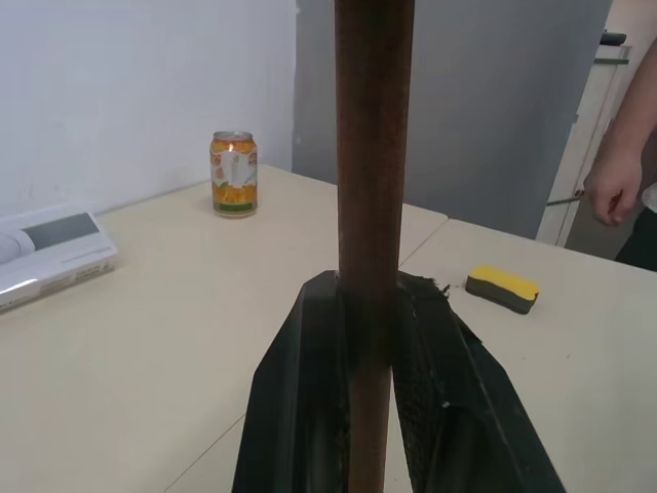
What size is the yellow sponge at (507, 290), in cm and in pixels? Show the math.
True size ≈ 6.6 cm
Opposite edges: (469, 275), (535, 301)
Size in pixels = sqrt((535 - 469)^2 + (301 - 275)^2) = 71 px
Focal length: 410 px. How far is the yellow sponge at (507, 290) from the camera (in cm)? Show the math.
Depth = focal length * true size / size in pixels = 410 * 6.6 / 71 = 38.1 cm
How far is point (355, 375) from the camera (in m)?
0.088
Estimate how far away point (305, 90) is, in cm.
79.4
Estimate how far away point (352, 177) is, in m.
0.073
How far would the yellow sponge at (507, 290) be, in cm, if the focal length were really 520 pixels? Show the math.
Depth = focal length * true size / size in pixels = 520 * 6.6 / 71 = 48.3 cm
